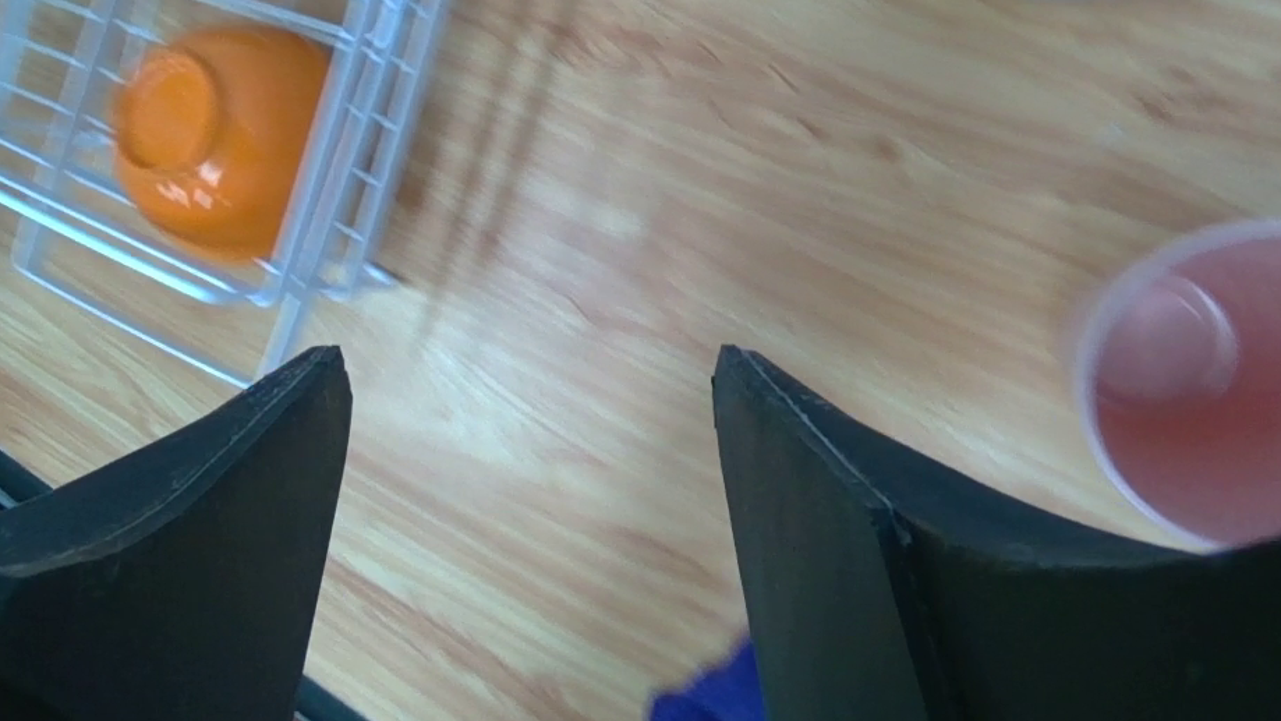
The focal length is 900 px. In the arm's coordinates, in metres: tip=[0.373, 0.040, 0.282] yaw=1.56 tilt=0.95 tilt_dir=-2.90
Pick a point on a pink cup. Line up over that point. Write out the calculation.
Pink cup: at (1259, 335)
Spot straight below the gripper: (734, 318)
Gap right in the image: about 0.187 m
Gap up in the image: about -0.004 m
Image right, in the arm's axes = (cos(yaw), sin(yaw)) = (cos(1.56), sin(1.56)) = (0.011, 1.000)
Image up, in the arm's axes = (-sin(yaw), cos(yaw)) = (-1.000, 0.011)
Move = gap right * image right + gap up * image up = 0.187 * (0.011, 1.000) + (-0.004) * (-1.000, 0.011) = (0.006, 0.187) m
New position = tip + move = (0.373, 0.040) + (0.006, 0.187) = (0.379, 0.227) m
Distance to move = sqrt(0.006^2 + 0.187^2) = 0.187 m
Lined up before the move (within 0.02 m)? 0.187 >= 0.02, so no
